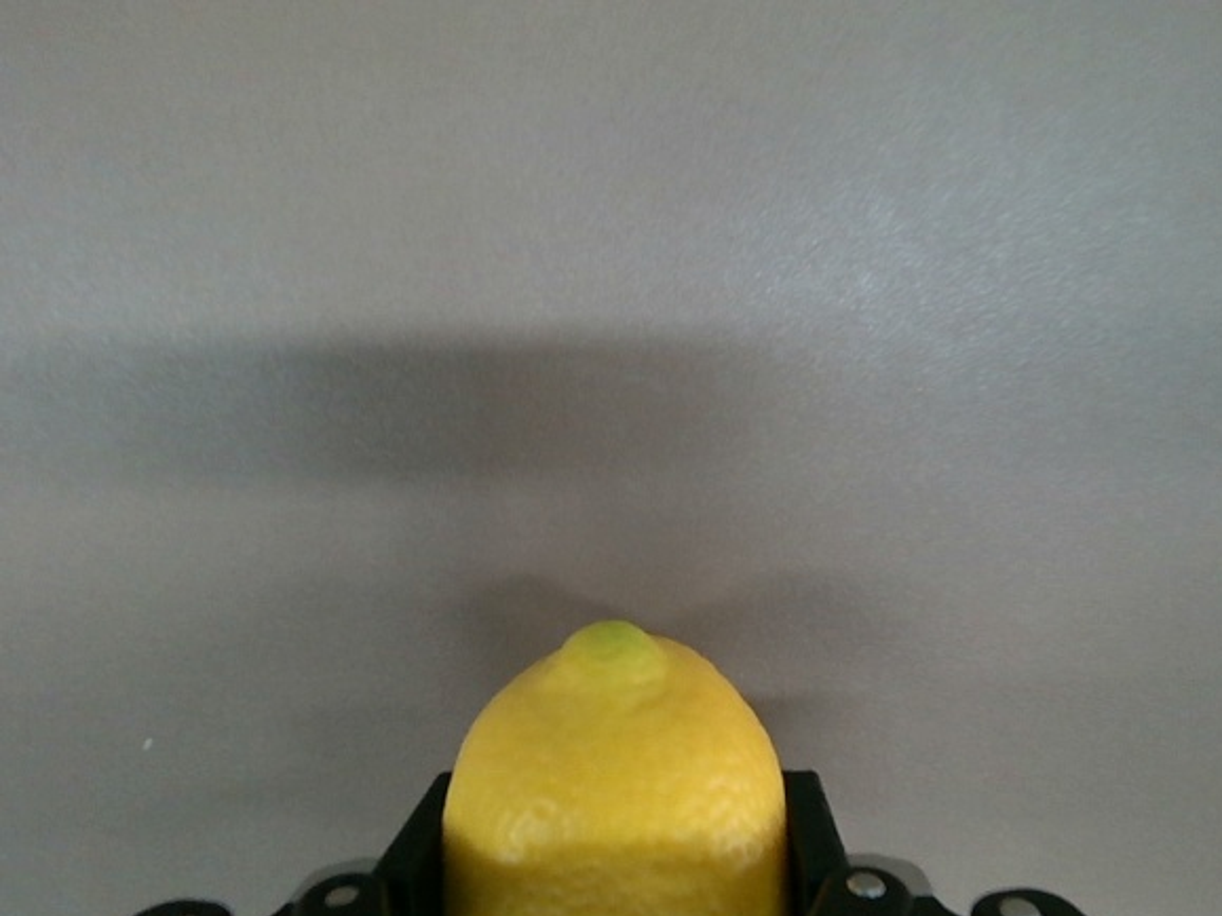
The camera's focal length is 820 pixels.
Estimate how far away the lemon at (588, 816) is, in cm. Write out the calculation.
Physical span ≈ 5.6 cm
Edges: (444, 816), (784, 816)
Span in the image = 784 - 444 = 340 px
Distance = focal length * physical span / span in the image = 820 * 5.6 / 340 = 13.5 cm
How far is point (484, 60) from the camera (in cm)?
16.2
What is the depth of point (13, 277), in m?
0.171
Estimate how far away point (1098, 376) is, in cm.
17.3
